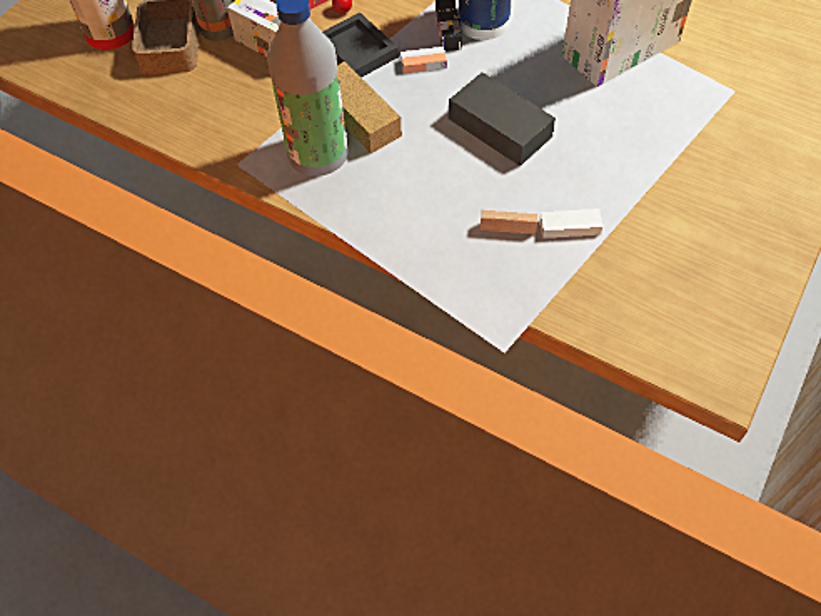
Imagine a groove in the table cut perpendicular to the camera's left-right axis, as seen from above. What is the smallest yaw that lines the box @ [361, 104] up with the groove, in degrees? 35
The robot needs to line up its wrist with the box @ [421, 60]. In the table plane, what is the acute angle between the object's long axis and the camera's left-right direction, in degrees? 9
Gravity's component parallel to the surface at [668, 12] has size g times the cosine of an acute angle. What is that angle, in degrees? 0
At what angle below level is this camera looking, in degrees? 59
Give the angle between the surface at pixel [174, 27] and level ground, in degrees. 2
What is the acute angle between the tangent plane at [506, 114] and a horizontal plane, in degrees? 0
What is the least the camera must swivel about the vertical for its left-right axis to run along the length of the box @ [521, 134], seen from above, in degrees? 43
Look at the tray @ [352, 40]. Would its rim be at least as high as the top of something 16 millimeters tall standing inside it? Nope
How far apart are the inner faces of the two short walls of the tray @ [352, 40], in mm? 61
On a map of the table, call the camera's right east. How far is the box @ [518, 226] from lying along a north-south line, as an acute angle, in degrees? 81
